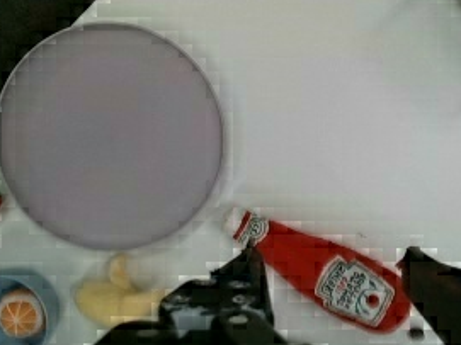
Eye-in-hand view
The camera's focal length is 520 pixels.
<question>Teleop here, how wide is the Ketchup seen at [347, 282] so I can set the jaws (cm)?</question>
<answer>about 6 centimetres</answer>
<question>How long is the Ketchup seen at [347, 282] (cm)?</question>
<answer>about 21 centimetres</answer>
